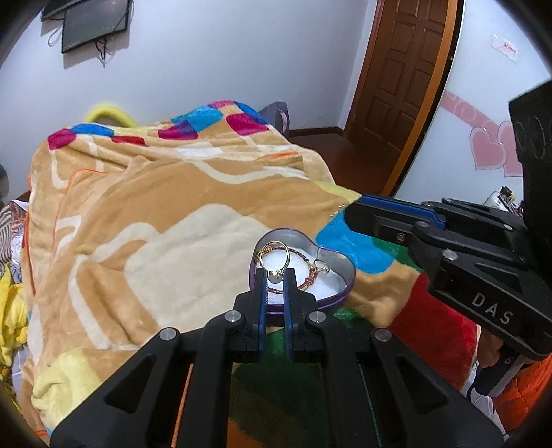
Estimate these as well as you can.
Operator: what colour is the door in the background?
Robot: The door is brown.
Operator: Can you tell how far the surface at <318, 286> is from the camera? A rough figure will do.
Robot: 18 cm
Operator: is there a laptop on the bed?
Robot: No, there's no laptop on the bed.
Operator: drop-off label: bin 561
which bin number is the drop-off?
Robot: The drop-off is bin 561.
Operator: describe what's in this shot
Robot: A gripper holds a small gold-coloured hoop over an open purple-sided container of jewellery on a bed with a tan patterned blanket, with a second black gripper-like device at the right and a brown door behind.
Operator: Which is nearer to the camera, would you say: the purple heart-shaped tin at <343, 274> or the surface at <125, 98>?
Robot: the purple heart-shaped tin at <343, 274>
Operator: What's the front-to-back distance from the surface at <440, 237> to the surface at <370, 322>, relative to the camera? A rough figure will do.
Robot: 10 cm
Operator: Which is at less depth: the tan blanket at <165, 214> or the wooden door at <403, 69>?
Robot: the tan blanket
